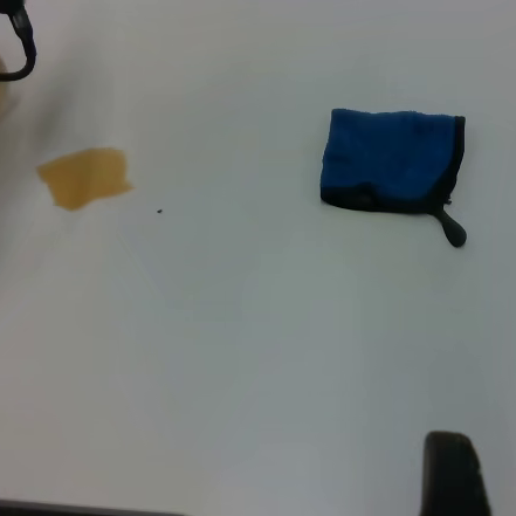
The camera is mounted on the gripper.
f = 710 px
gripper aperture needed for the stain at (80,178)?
About 6.7 centimetres.
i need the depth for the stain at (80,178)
About 61.4 centimetres.
